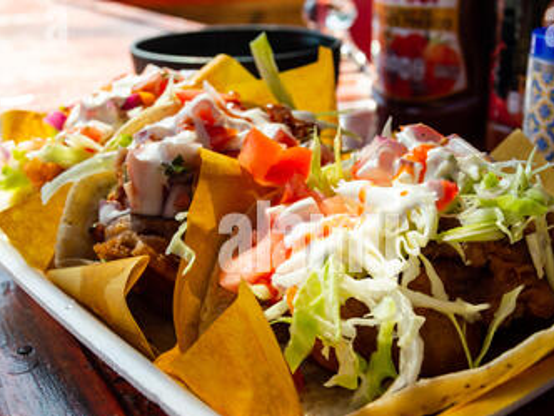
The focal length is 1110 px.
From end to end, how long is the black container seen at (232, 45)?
Probably 11.5 cm.
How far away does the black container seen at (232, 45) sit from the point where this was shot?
63.4 cm or so.
